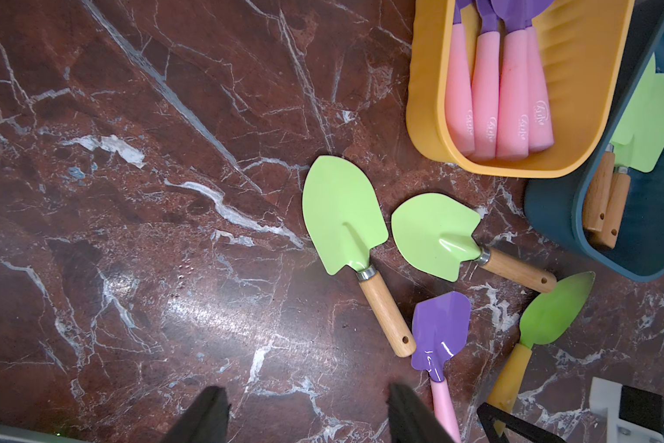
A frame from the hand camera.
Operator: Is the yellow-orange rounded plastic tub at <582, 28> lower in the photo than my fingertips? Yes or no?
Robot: No
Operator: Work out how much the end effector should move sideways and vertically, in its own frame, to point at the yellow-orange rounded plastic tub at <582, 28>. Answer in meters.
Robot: 0.240 m right, 0.123 m up
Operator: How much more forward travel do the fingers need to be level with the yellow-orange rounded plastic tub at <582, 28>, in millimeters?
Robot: About 240 mm
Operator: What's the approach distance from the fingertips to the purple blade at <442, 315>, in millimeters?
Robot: About 174 mm
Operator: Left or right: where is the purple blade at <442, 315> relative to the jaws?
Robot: Right
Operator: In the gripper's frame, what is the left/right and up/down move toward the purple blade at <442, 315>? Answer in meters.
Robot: 0.142 m right, 0.119 m down
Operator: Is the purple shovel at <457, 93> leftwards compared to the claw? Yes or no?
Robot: No
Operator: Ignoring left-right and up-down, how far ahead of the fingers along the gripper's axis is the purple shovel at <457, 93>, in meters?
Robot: About 0.212 m
